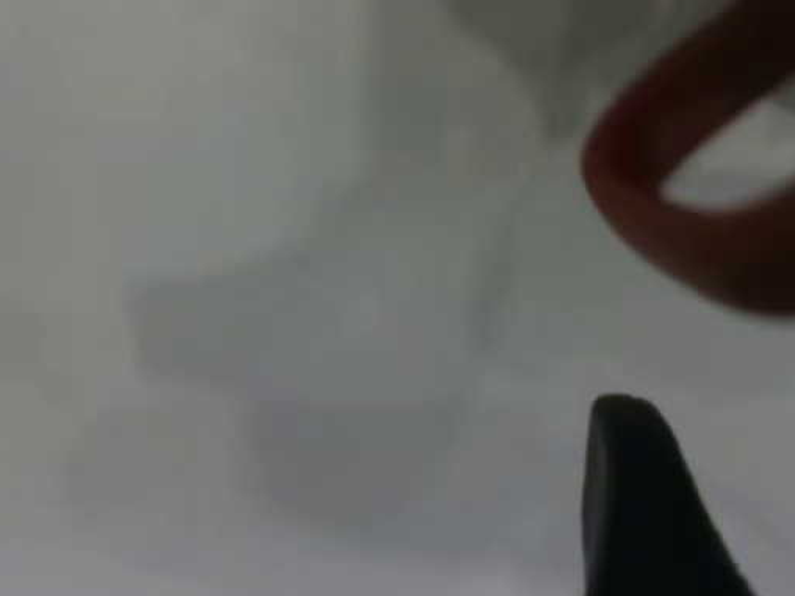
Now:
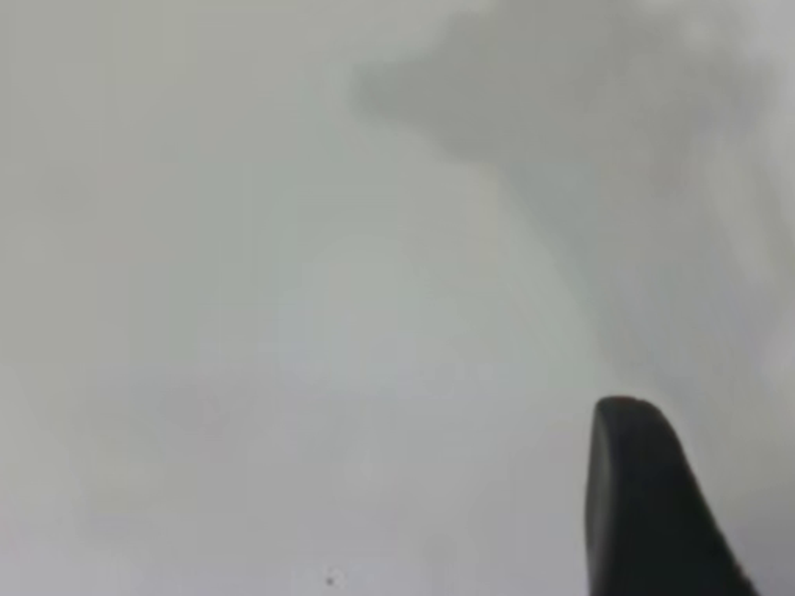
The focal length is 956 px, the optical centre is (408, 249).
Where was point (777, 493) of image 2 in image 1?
out of view
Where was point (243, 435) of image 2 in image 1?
out of view
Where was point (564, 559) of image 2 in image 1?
out of view
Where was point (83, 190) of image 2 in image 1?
[17, 290]
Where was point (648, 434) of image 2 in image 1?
on the gripper
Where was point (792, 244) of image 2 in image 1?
out of view
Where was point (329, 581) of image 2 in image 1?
out of view
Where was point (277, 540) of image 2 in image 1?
out of view
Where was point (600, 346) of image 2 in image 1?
out of view
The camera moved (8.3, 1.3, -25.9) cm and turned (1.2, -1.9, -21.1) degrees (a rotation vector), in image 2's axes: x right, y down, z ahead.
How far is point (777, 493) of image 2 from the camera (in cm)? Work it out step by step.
Same point in image 1: out of view, so can't triangulate
Depth by eye ≈ 45.6 cm
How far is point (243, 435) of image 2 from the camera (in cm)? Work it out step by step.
Same point in image 1: out of view, so can't triangulate
Depth by eye ≈ 49.2 cm
